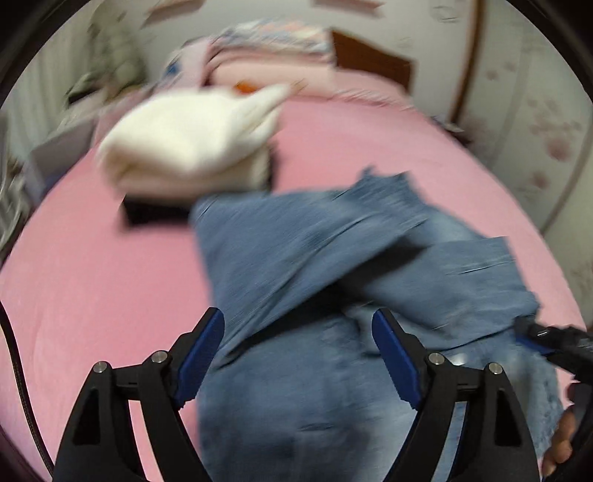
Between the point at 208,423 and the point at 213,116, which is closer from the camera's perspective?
the point at 208,423

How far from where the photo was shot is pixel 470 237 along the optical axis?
14.83 inches

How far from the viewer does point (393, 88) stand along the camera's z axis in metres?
1.23

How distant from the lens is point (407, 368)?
2.65 inches

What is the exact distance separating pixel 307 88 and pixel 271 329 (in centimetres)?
117.4

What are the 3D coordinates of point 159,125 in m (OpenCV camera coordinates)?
(-0.197, -0.181, 0.251)

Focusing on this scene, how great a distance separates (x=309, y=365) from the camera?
19.6 centimetres

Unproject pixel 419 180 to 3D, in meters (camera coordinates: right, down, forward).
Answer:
(0.330, -0.188, 0.525)

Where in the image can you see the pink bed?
[92, 267]

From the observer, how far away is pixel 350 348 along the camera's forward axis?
213 millimetres

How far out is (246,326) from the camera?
0.20 meters

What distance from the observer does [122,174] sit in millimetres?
247

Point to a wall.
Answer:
(537, 129)

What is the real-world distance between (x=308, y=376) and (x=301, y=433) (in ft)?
0.18

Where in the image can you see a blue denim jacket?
(315, 259)

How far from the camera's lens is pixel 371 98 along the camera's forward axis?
1.15 metres

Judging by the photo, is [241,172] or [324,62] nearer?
[241,172]

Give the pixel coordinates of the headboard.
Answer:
[370, 62]

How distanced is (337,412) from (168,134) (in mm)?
379

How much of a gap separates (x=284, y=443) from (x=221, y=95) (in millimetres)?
524

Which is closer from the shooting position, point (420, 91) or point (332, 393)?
point (332, 393)
